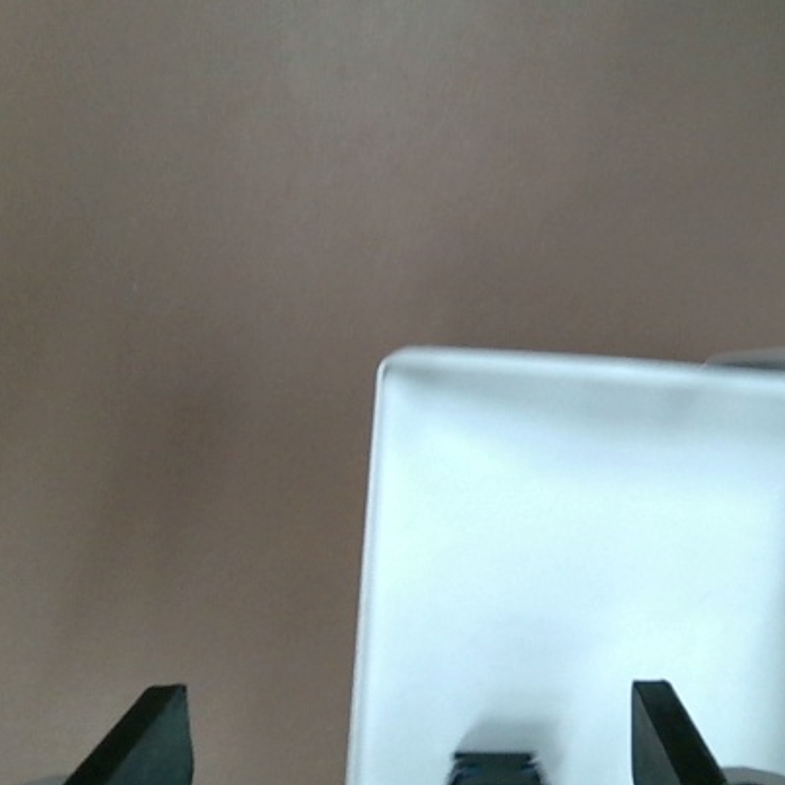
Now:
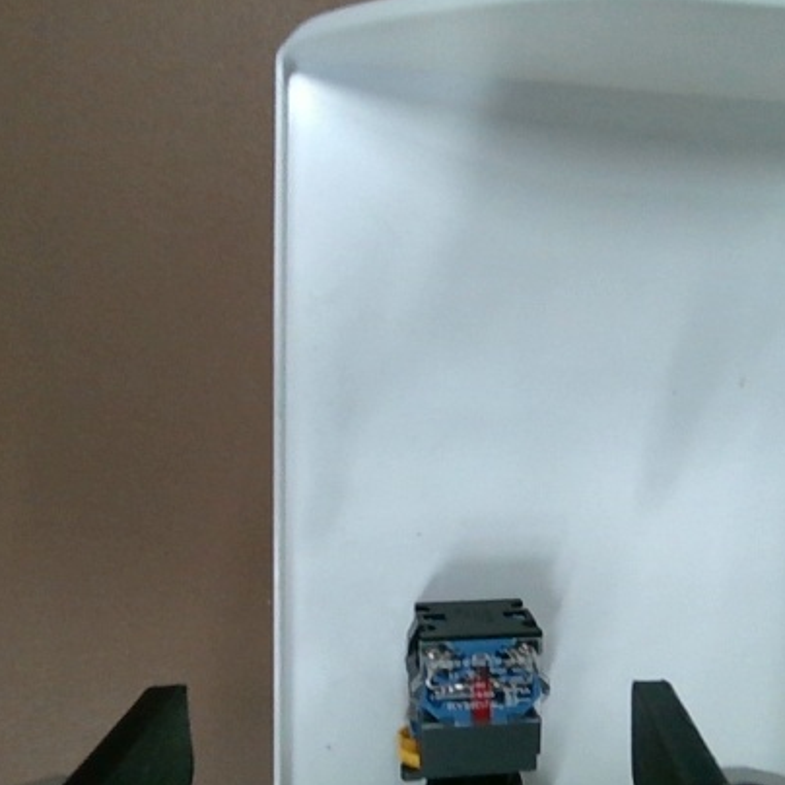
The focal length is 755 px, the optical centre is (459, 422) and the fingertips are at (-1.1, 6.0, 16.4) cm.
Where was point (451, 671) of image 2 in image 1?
out of view
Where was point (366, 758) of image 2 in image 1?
out of view
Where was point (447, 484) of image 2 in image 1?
[482, 663]
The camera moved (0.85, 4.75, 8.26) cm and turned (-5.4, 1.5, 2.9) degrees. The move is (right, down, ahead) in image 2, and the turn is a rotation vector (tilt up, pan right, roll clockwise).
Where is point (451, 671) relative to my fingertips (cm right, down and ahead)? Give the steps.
Same point in image 1: out of view, so can't triangulate
Depth by eye: about 19.5 cm
Right of the camera = (x - centre x) * depth / focal length = (451 - 459) * 19.5 / 755 = -0.2 cm
Down from the camera = (y - centre y) * depth / focal length = (671 - 422) * 19.5 / 755 = 6.4 cm
From the fingertips = (right, down, depth) - fingertips = (-0.2, 6.4, 19.5) - (-1.1, 6.0, 16.4) = (0.9, 0.4, 3.1) cm
Between the fingers? no
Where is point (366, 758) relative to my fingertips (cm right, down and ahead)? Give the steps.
Same point in image 1: out of view, so can't triangulate
Depth by eye: about 22.5 cm
Right of the camera = (x - centre x) * depth / focal length = (366 - 459) * 22.5 / 755 = -2.8 cm
Down from the camera = (y - centre y) * depth / focal length = (758 - 422) * 22.5 / 755 = 10.0 cm
From the fingertips = (right, down, depth) - fingertips = (-2.8, 10.0, 22.5) - (-1.1, 6.0, 16.4) = (-1.7, 4.0, 6.1) cm
Between the fingers? no
